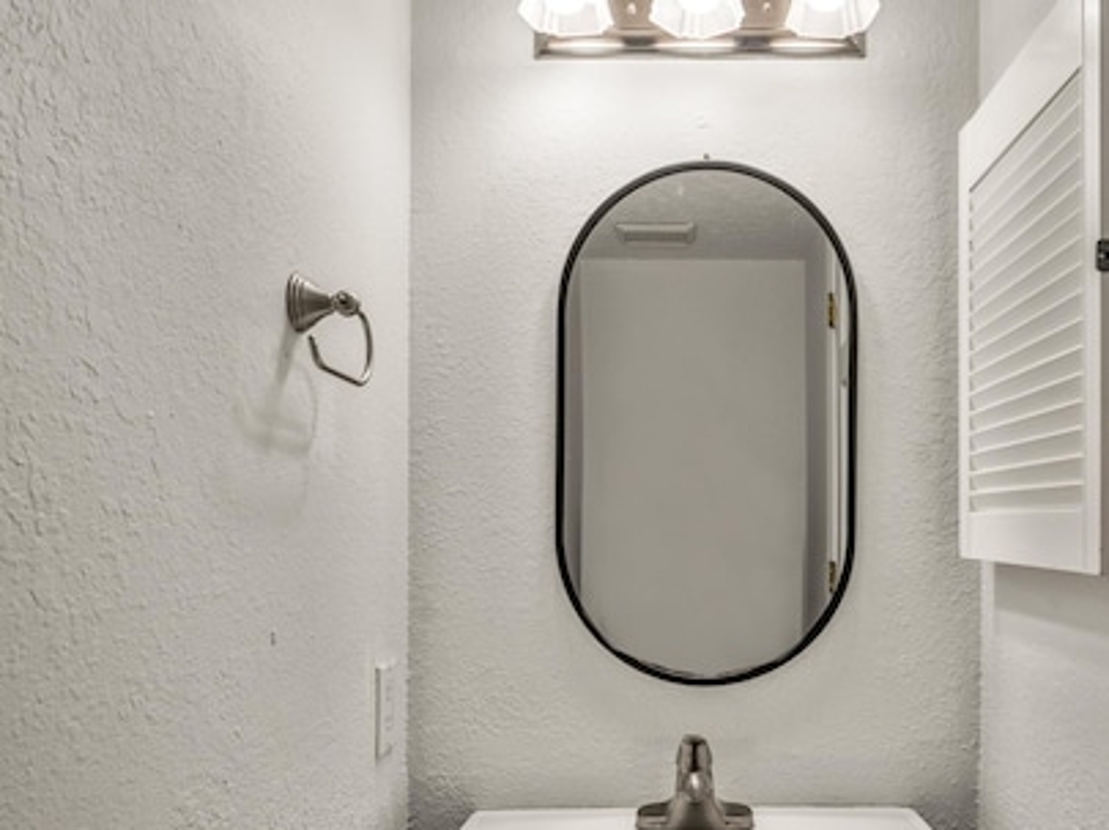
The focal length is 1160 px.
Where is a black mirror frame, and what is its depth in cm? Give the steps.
Position in the image: (559, 423)
Edge pixels: (696, 680), (707, 160)
Apparent size = √((707 - 696)² + (680 - 160)²) = 520 px
Real size ≈ 72.1 cm
Distance from the camera = focal length × real size / apparent size = 1160 × 72.1 / 520 = 160.8 cm
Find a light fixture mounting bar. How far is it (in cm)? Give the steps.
Position in the image: (737, 42)
Edge pixels: (538, 34), (863, 34)
Apparent size = 863 - 538 = 325 px
Real size ≈ 44.9 cm
Distance from the camera = focal length × real size / apparent size = 1160 × 44.9 / 325 = 160.3 cm
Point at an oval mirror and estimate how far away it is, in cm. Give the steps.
Position in the image: (705, 420)
Edge pixels: (705, 683), (710, 162)
Apparent size = √((710 - 705)² + (683 - 162)²) = 521 px
Real size ≈ 72.2 cm
Distance from the camera = focal length × real size / apparent size = 1160 × 72.2 / 521 = 160.8 cm
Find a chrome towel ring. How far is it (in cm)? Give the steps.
Position in the image: (319, 310)
Edge pixels: (294, 272), (371, 379)
Apparent size = √((371 - 294)² + (379 - 272)²) = 132 px
Real size ≈ 13.6 cm
Distance from the camera = focal length × real size / apparent size = 1160 × 13.6 / 132 = 119.5 cm
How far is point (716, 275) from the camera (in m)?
1.607
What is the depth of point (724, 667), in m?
1.599
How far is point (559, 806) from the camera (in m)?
1.597
